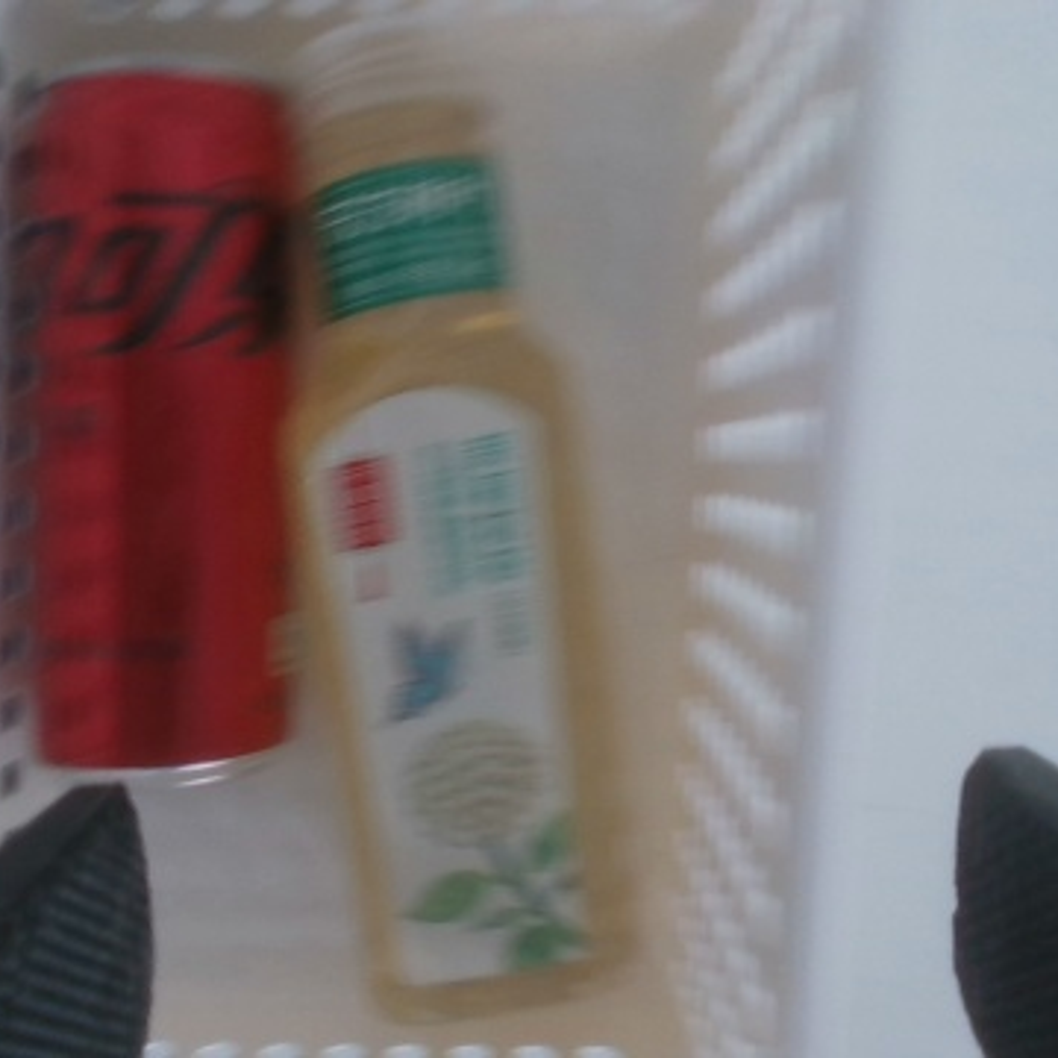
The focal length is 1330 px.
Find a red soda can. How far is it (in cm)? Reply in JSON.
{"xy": [154, 442], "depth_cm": 24.4}
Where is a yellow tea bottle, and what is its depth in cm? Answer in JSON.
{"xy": [451, 615], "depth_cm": 24.3}
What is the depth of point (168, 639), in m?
0.245
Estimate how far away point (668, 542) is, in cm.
29.5
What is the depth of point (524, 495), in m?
0.242
